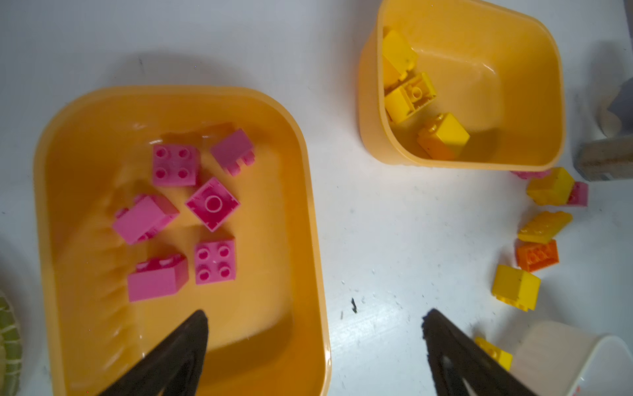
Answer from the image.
The estimated depth of the dark pink square plastic brick near <216, 264> from the camera is 18.9 centimetres.
The z-distance from the camera to the yellow block near <515, 287> is 27.8 centimetres.
The real-world width of the dark pink square plastic brick near <216, 264> is close to 3.2 centimetres.
